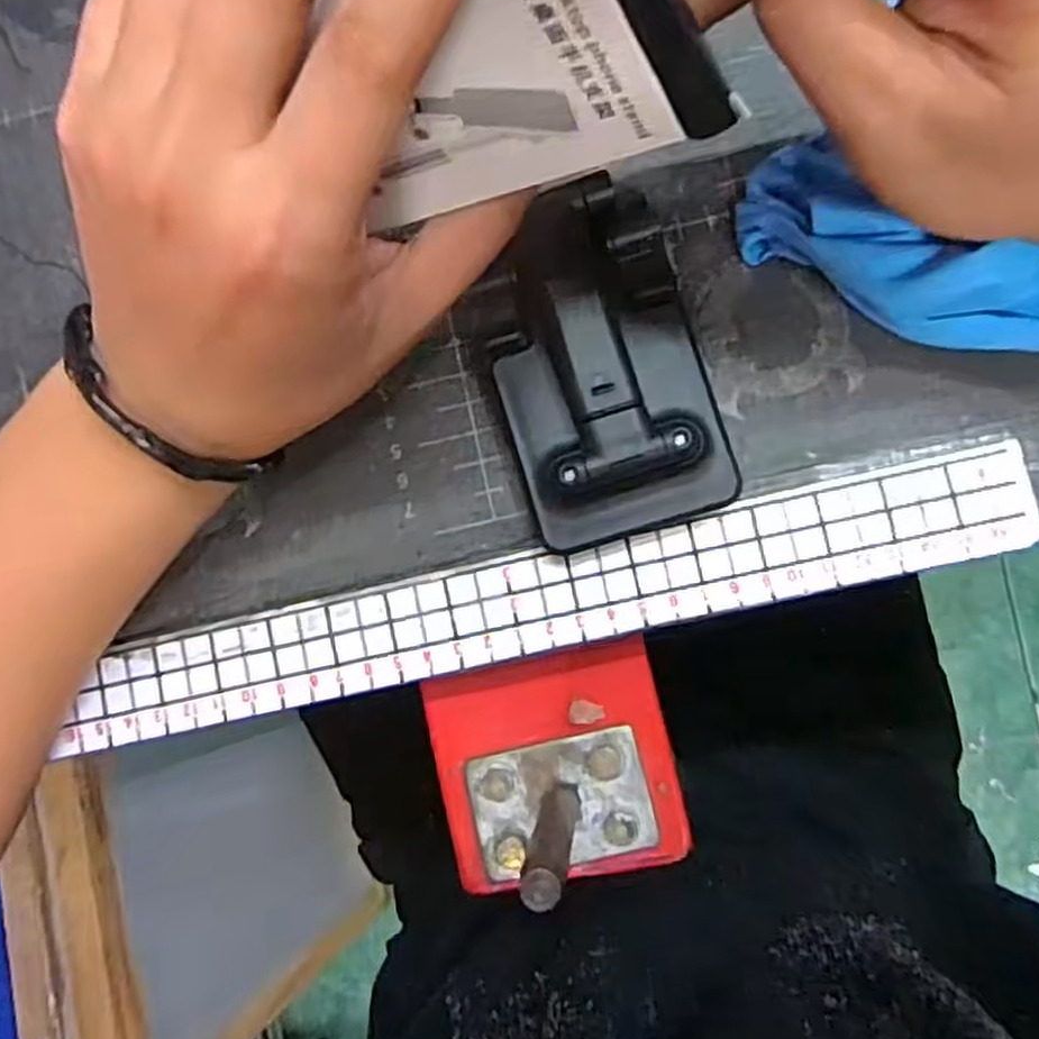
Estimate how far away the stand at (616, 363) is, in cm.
25.7
